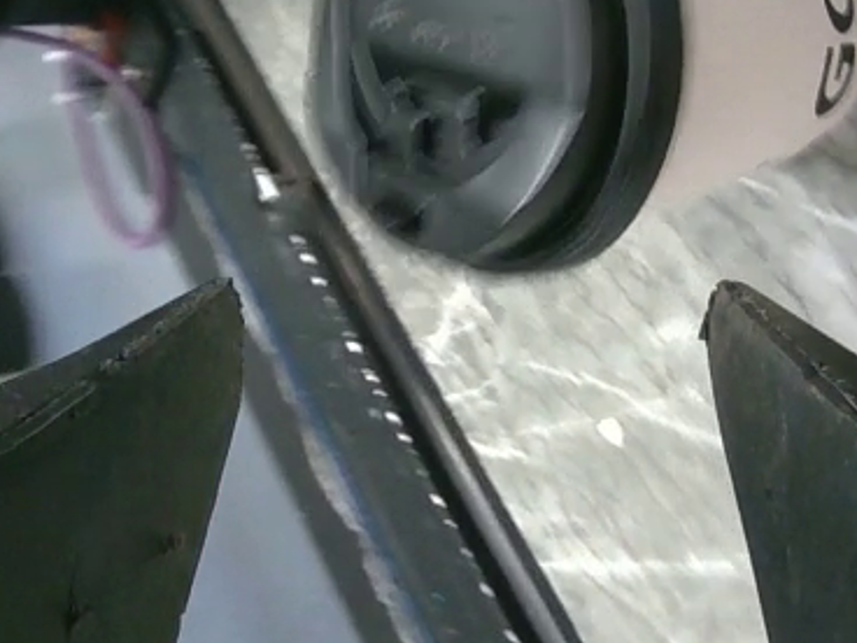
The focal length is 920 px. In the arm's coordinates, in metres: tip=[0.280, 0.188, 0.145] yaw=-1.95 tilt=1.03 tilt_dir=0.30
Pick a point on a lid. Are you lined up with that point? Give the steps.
Lid: at (497, 43)
Going straight down, the gripper lands at: (590, 273)
Gap right in the picture ~ -0.009 m
Gap up in the picture ~ 0.042 m
Picture right, in the arm's axes = (cos(yaw), sin(yaw)) = (cos(-1.95), sin(-1.95)) = (-0.370, -0.929)
Picture up, in the arm's axes = (-sin(yaw), cos(yaw)) = (0.929, -0.370)
Move = gap right * picture right + gap up * picture up = -0.009 * (-0.370, -0.929) + 0.042 * (0.929, -0.370) = (0.042, -0.007) m
New position = tip + move = (0.280, 0.188) + (0.042, -0.007) = (0.322, 0.181) m
Distance to move = sqrt(0.042**2 + (-0.007)**2) = 0.043 m
Lined up (within 0.02 m)? 0.043 >= 0.02, so no
